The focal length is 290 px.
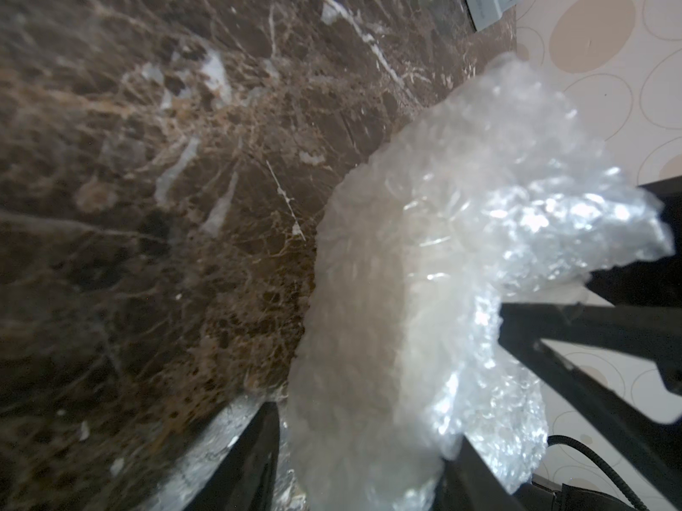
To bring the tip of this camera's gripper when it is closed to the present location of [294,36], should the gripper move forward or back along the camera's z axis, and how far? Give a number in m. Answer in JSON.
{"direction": "forward", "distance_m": 0.029}

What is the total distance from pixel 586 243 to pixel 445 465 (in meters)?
0.067

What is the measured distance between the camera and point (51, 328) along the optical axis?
2.79 inches

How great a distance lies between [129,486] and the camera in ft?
0.270

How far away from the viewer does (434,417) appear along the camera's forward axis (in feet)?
0.215

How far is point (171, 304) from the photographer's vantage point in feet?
0.296

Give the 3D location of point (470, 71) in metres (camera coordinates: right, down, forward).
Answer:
(0.134, -0.178, 0.292)

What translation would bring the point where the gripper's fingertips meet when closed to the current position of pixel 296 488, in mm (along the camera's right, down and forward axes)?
(-22, 45, 31)

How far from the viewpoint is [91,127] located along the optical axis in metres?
0.076

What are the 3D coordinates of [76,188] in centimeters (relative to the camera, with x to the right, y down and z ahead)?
(-6.7, -1.6, 7.4)

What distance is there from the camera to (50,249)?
71 mm

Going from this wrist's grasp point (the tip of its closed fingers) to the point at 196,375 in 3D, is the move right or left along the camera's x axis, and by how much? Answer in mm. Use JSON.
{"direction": "left", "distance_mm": 50}

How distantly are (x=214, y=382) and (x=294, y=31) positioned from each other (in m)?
0.136

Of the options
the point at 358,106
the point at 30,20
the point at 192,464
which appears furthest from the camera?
the point at 358,106

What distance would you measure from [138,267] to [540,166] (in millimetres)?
113

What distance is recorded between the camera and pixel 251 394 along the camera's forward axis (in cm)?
11.1

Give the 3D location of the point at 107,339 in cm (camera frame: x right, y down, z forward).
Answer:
(-6.3, 2.1, 7.9)

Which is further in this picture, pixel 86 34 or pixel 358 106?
pixel 358 106

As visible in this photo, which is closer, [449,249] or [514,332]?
[449,249]

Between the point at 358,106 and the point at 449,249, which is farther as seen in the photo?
the point at 358,106

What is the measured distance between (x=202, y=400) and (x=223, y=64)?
10.8 cm

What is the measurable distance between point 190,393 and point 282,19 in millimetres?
138

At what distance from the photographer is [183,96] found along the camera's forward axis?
3.62 inches

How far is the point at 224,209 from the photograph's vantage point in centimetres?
10.2

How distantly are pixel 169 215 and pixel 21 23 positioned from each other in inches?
1.90

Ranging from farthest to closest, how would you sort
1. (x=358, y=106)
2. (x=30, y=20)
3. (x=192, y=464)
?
1. (x=358, y=106)
2. (x=192, y=464)
3. (x=30, y=20)

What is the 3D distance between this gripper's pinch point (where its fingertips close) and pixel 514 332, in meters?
0.065
